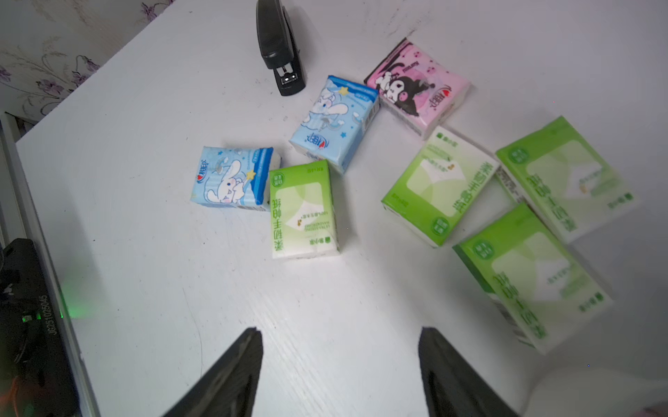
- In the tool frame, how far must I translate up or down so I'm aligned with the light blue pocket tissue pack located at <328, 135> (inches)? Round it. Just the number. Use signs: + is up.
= 2
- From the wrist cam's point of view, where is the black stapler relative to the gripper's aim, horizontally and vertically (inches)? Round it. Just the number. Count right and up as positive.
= -2, 4
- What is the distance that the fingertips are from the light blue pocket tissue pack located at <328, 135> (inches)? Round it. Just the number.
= 6
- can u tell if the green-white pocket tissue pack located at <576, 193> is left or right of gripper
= right
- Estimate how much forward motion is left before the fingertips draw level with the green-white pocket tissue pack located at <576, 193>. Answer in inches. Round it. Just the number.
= 3
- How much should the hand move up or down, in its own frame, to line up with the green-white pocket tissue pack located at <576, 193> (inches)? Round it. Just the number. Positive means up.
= 1
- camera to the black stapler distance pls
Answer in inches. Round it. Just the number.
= 9
